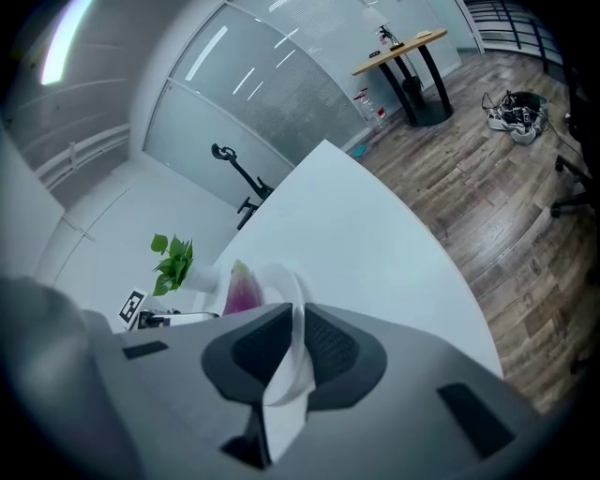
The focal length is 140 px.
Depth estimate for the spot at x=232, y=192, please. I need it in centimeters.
202.3
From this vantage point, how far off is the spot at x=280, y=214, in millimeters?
257
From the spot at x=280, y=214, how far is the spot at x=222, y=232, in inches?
77.1
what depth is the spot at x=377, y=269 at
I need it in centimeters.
9.0
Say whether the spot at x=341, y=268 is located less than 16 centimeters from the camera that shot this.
yes
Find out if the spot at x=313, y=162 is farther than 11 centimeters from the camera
yes
